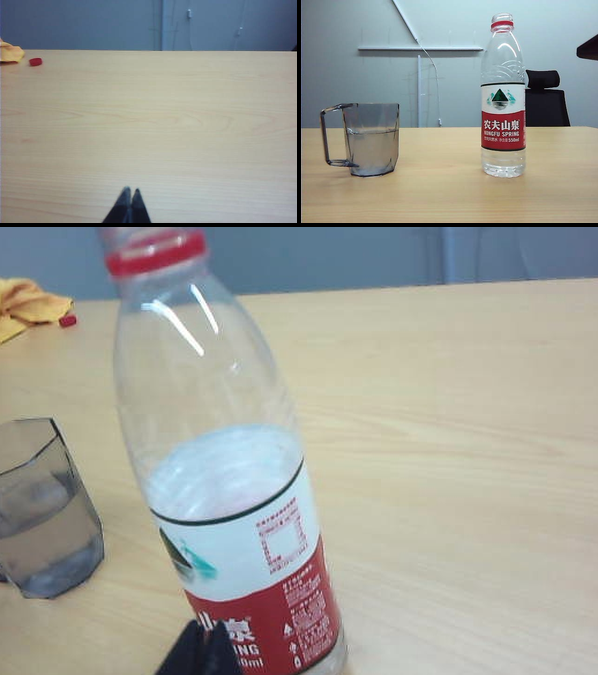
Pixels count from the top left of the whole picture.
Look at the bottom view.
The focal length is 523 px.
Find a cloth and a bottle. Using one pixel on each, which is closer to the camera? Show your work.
Cloth: at (15, 306), depth ≈ 103.3 cm
Bottle: at (230, 512), depth ≈ 17.4 cm
Depths: 17.4 < 103.3
Closer to the camera: bottle
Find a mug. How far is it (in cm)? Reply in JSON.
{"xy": [15, 512], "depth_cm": 31.2}
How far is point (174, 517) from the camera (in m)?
0.18
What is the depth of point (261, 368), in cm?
17.6
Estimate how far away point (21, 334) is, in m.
1.01
